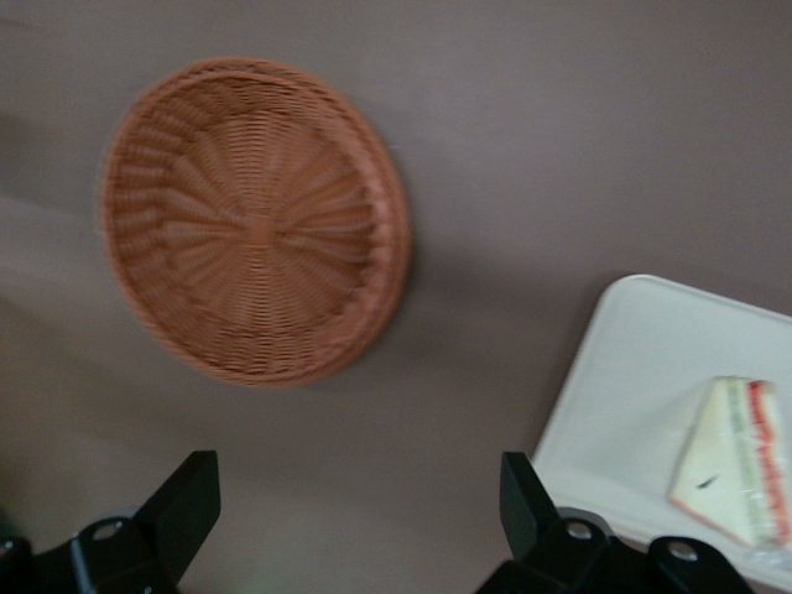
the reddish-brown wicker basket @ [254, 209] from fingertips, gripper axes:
12.6 cm to the left, 9.1 cm up and 31.9 cm forward
